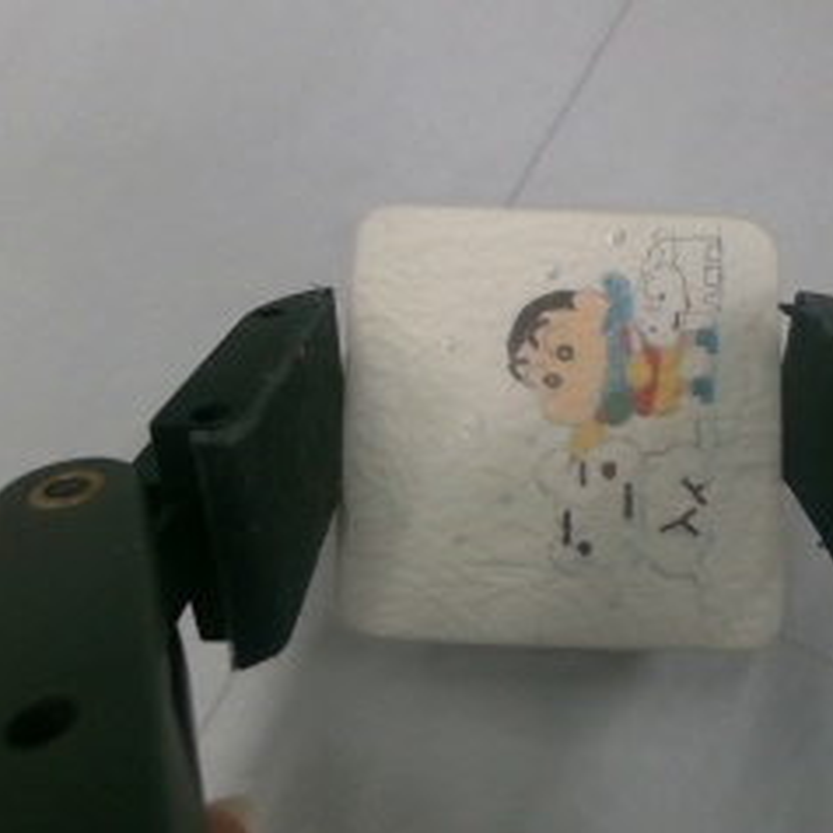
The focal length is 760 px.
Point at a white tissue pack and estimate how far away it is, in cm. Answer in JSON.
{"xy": [565, 428], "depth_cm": 9.2}
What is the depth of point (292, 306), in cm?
9.6
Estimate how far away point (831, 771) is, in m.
0.110
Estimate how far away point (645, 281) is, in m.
0.093
